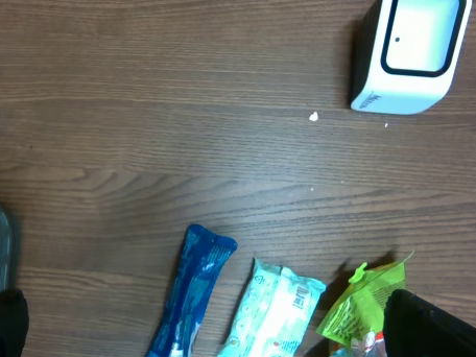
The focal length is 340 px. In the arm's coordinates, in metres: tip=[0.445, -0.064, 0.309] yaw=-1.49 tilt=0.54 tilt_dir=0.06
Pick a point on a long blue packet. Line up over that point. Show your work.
Long blue packet: pixel (210, 248)
Where the gripper would land: (196, 240)
Offset right in the picture ~ 0.015 m
Offset up in the picture ~ -0.008 m
Picture right, in the arm's axes = (cos(yaw), sin(yaw)) = (cos(-1.49), sin(-1.49)) = (0.081, -0.997)
Picture up, in the arm's axes = (-sin(yaw), cos(yaw)) = (0.997, 0.081)
Move = offset right * picture right + offset up * picture up = 0.015 * (0.081, -0.997) + (-0.008) * (0.997, 0.081) = (-0.007, -0.016) m
Goal = tip + move = (0.445, -0.064) + (-0.007, -0.016) = (0.438, -0.080) m
Distance to move = sqrt((-0.007)**2 + (-0.016)**2) = 0.017 m
Already lined up (within 0.02 m)? 0.017 < 0.02, so yes
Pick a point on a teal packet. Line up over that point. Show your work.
Teal packet: pixel (281, 295)
Where the gripper would land: (196, 240)
Offset right in the picture ~ 0.093 m
Offset up in the picture ~ -0.060 m
Picture right, in the arm's axes = (cos(yaw), sin(yaw)) = (cos(-1.49), sin(-1.49)) = (0.081, -0.997)
Picture up, in the arm's axes = (-sin(yaw), cos(yaw)) = (0.997, 0.081)
Move = offset right * picture right + offset up * picture up = 0.093 * (0.081, -0.997) + (-0.060) * (0.997, 0.081) = (-0.052, -0.098) m
Goal = tip + move = (0.445, -0.064) + (-0.052, -0.098) = (0.393, -0.162) m
Distance to move = sqrt((-0.052)**2 + (-0.098)**2) = 0.111 m
Already lined up (within 0.02 m)? 0.111 >= 0.02, so no
